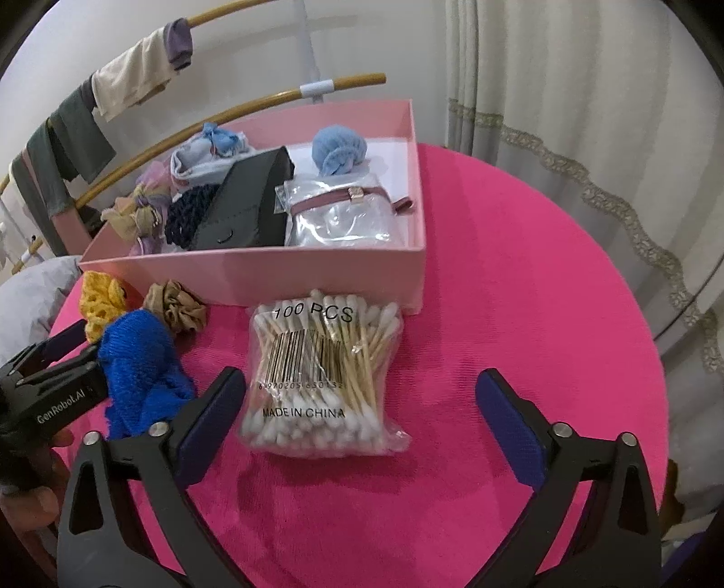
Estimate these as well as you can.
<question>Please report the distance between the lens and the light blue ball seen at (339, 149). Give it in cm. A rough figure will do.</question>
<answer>Approx. 21 centimetres</answer>
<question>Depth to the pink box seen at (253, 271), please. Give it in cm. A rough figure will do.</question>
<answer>Approx. 13 centimetres</answer>
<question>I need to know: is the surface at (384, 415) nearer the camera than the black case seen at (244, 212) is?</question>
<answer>Yes</answer>
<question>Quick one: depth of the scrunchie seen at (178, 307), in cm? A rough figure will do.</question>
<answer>Approx. 14 centimetres</answer>
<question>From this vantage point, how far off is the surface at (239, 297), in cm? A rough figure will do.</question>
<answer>Approx. 15 centimetres</answer>
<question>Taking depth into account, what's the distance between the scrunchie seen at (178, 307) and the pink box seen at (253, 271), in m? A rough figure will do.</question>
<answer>Approx. 0.06 metres</answer>
